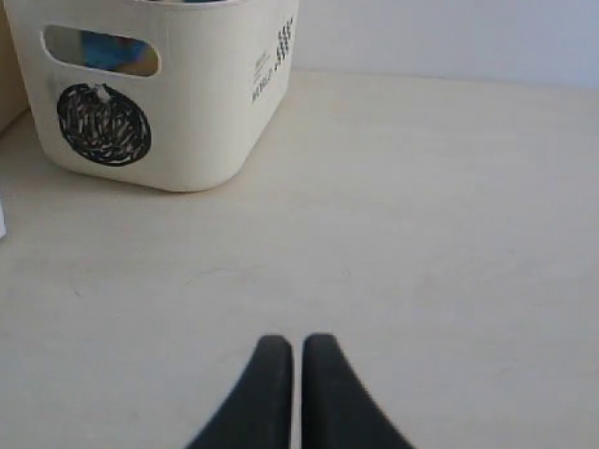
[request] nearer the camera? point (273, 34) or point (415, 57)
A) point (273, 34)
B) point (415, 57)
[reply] A) point (273, 34)
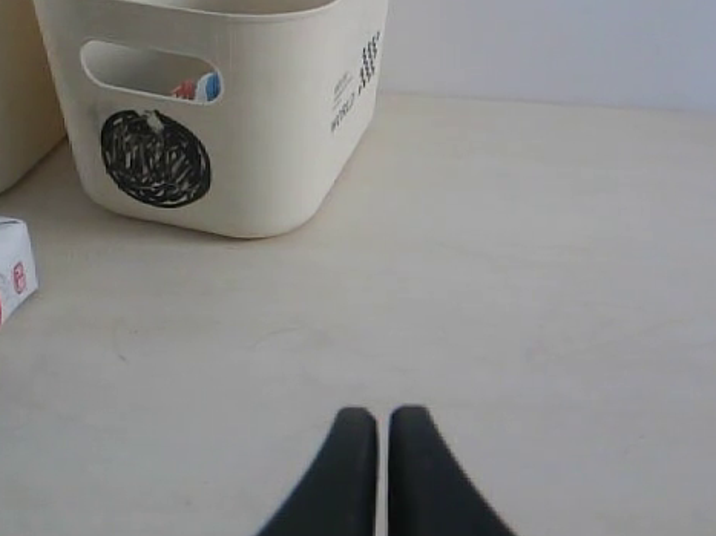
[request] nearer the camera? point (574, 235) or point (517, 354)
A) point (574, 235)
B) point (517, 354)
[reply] B) point (517, 354)
